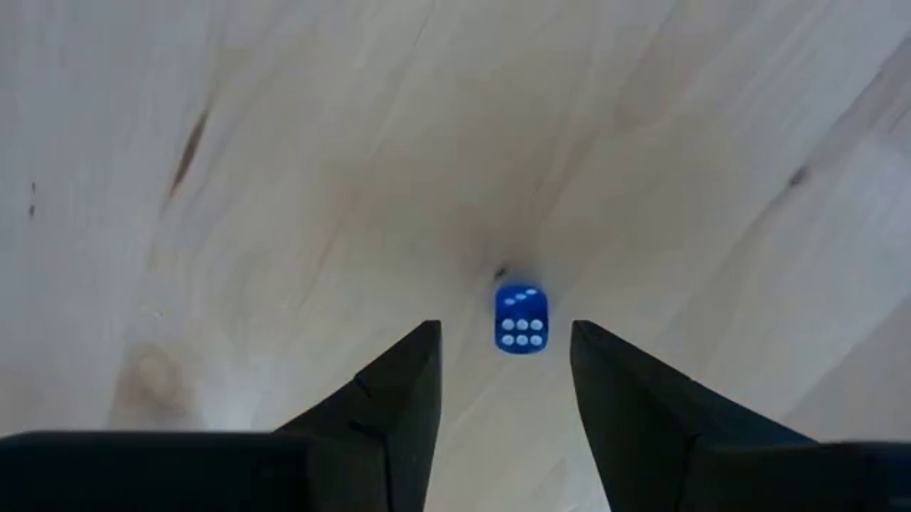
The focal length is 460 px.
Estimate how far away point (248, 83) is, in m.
0.114
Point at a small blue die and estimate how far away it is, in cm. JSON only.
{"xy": [520, 310], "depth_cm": 12.2}
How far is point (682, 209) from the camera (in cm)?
11.9
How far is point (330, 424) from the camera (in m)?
0.061
